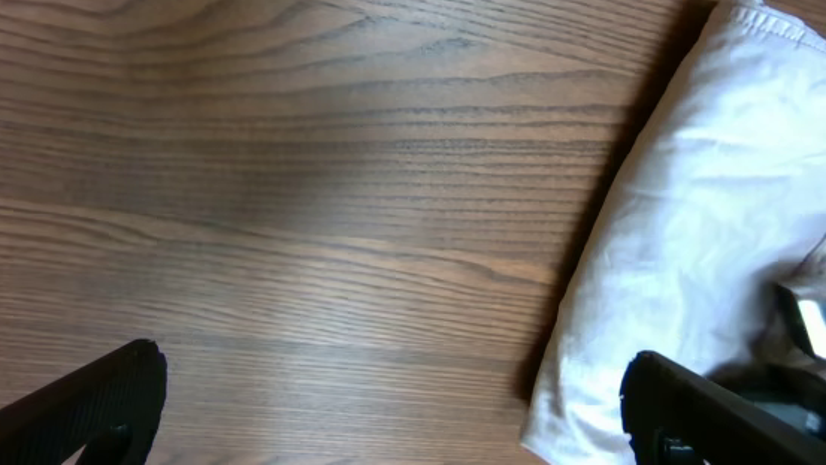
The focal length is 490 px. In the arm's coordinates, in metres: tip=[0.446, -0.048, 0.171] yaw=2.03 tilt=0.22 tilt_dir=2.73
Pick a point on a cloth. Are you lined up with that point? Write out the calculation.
Cloth: at (746, 174)
Going straight down, the gripper lands at: (341, 157)
Gap right in the image ≈ 0.219 m
Gap up in the image ≈ -0.008 m
Image right, in the arm's axes = (cos(yaw), sin(yaw)) = (cos(2.03), sin(2.03)) = (-0.443, 0.896)
Image up, in the arm's axes = (-sin(yaw), cos(yaw)) = (-0.896, -0.443)
Move = gap right * image right + gap up * image up = 0.219 * (-0.443, 0.896) + (-0.008) * (-0.896, -0.443) = (-0.090, 0.200) m
Target = tip + move = (0.446, -0.048) + (-0.090, 0.200) = (0.356, 0.152) m
Length of the move = sqrt((-0.090)^2 + 0.200^2) = 0.219 m
Lined up (within 0.02 m)? 0.219 >= 0.02, so no
